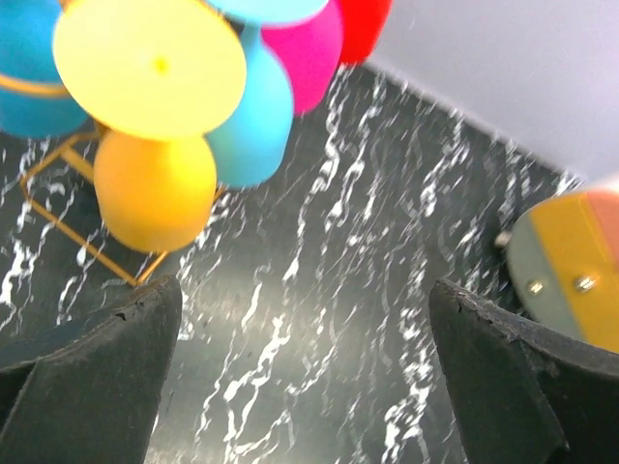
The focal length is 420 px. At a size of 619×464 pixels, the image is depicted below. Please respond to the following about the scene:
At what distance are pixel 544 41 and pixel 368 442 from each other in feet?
1.911

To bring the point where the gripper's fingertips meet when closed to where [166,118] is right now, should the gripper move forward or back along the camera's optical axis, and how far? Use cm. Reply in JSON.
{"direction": "forward", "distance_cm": 1.9}

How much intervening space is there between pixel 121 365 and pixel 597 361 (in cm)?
10.2

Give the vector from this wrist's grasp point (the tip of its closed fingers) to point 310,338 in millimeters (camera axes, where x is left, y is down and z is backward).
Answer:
(-4, 116, -379)

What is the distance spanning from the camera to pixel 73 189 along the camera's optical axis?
1.527 feet

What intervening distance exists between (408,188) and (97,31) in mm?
527

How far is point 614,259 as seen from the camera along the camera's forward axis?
0.506 m

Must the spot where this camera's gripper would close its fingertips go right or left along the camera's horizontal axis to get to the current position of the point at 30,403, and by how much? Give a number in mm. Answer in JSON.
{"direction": "left", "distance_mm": 45}

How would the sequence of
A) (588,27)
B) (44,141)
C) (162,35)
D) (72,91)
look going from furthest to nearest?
(588,27) → (44,141) → (162,35) → (72,91)

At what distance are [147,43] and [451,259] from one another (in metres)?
0.558

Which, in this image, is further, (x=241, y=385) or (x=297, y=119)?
(x=297, y=119)

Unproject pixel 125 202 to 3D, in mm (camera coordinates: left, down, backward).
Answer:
(111, -18, -251)

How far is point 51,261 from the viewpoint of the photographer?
1.451ft

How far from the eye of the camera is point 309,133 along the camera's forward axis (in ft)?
1.951

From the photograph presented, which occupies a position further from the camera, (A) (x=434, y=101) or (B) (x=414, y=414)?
(A) (x=434, y=101)

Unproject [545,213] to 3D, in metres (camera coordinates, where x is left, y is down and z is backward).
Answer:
(-0.322, -0.026, -0.564)

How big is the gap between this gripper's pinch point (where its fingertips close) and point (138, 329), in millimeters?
58

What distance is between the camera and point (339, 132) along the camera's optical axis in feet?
2.019

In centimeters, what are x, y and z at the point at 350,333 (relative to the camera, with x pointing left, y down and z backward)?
(-5.4, 13.3, -54.9)

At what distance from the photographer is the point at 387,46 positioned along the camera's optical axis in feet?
2.099

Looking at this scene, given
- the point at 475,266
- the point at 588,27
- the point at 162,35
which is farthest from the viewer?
the point at 475,266

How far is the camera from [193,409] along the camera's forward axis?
46.0cm

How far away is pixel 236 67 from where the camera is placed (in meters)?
0.184

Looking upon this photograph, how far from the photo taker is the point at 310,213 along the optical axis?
56.8 cm

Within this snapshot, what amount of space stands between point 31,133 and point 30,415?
0.962 ft

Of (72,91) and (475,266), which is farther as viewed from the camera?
(475,266)

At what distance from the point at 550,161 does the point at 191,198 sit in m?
0.736
